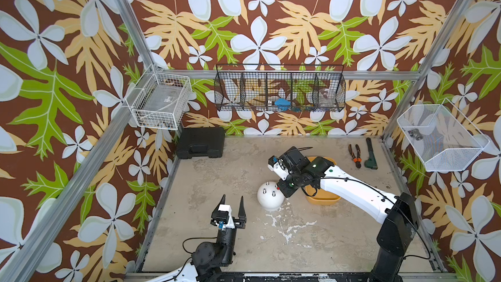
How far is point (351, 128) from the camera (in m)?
1.230
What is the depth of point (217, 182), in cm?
104.0
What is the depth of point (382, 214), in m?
0.470
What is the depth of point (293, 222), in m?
0.910
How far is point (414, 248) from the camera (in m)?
0.849
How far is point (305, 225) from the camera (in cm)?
90.4
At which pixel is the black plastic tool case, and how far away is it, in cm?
(203, 142), 120.6 cm
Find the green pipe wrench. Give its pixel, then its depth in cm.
(371, 163), 110.2 cm
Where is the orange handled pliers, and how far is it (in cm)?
(357, 160), 110.8 cm
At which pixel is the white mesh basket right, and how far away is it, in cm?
(426, 126), 91.6 cm
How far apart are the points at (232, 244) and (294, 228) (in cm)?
33.1
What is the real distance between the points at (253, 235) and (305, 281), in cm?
26.0
